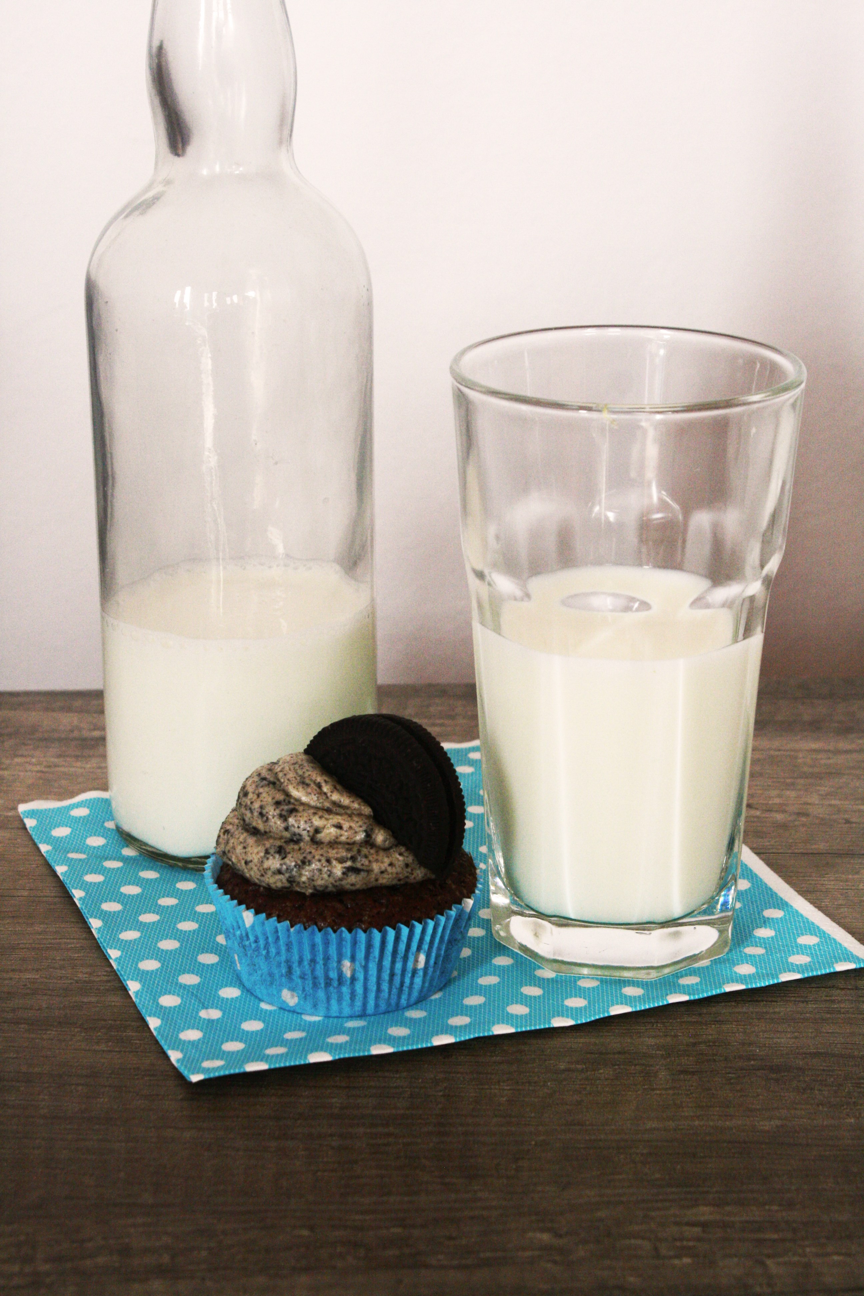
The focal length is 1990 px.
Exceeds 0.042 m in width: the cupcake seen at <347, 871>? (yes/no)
yes

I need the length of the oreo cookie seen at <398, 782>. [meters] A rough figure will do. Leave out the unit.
0.04

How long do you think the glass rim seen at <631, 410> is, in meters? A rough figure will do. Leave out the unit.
0.09

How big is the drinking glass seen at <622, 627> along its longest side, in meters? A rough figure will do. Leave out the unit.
0.16

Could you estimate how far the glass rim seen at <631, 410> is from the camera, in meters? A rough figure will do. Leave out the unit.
0.47

